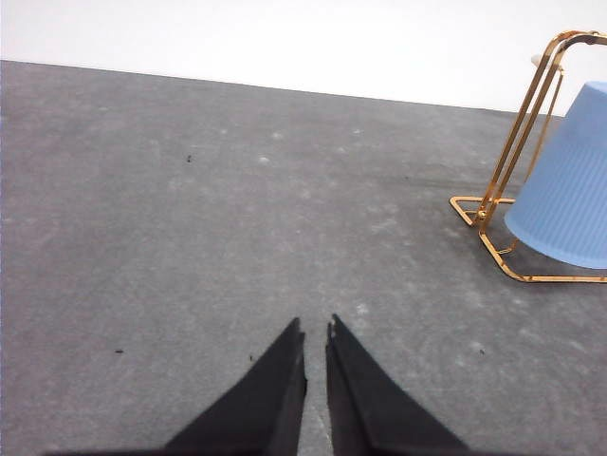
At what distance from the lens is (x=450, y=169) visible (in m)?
0.52

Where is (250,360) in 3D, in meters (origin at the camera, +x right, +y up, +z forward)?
(-0.037, -0.076, 0.247)

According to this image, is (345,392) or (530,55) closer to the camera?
(345,392)

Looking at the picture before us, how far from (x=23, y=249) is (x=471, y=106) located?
2.239ft

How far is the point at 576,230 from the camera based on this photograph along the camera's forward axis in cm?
29.0

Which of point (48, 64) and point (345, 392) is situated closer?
point (345, 392)

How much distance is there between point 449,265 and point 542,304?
0.07 metres

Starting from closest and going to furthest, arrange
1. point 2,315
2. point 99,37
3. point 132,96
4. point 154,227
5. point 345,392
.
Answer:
point 345,392 → point 2,315 → point 154,227 → point 132,96 → point 99,37

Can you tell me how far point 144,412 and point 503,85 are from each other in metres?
0.72

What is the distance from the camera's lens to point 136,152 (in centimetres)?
44.1

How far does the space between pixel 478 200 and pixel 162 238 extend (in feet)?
1.04

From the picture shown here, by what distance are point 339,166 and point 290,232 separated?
14.9cm

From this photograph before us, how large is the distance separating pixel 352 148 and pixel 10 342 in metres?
0.40

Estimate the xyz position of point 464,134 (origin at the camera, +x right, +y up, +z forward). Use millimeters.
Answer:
(215, 135, 627)

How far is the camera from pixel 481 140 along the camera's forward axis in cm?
61.6

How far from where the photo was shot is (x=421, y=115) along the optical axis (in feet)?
2.22

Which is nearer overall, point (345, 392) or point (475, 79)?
point (345, 392)

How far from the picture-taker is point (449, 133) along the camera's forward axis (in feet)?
2.04

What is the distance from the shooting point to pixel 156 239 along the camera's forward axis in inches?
12.84

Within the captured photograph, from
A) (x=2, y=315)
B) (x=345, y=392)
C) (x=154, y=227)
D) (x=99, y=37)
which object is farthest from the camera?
(x=99, y=37)

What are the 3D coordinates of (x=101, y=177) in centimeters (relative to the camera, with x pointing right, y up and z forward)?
(-19.4, 4.5, 39.1)

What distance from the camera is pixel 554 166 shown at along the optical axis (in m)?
0.29

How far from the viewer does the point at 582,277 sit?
36.0 centimetres
